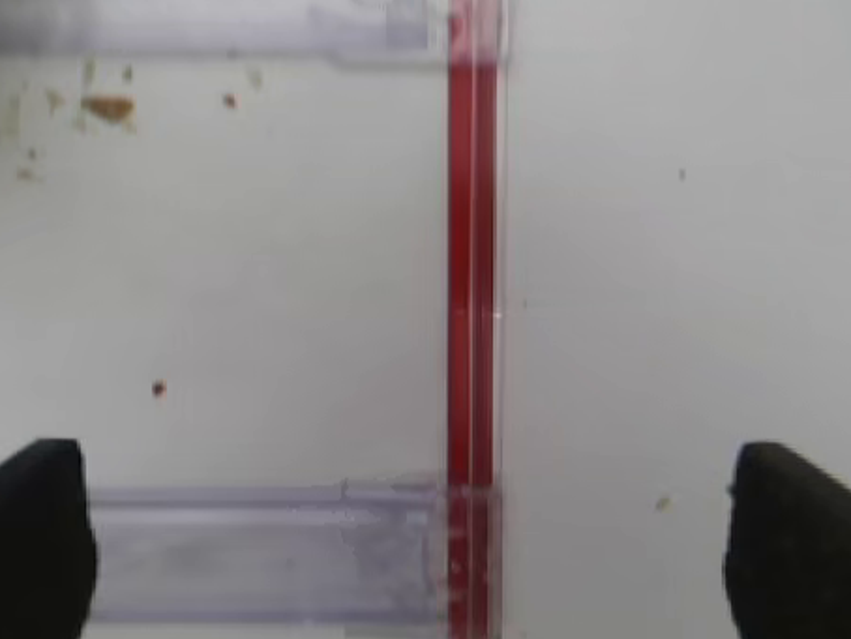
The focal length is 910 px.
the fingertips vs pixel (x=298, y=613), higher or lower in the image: higher
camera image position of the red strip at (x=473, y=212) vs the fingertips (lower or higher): higher
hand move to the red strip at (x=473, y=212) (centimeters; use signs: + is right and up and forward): [1, 1, 9]
